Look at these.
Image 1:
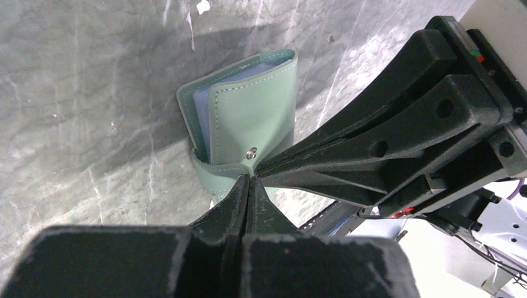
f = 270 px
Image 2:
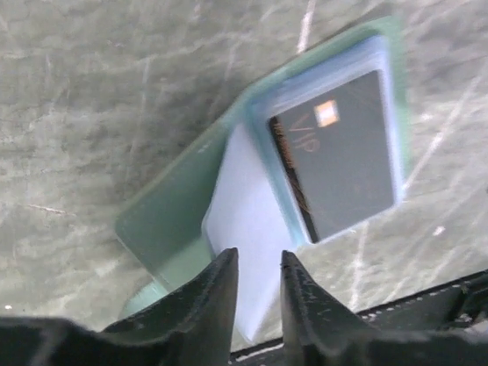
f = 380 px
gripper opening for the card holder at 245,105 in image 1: 2.7 inches
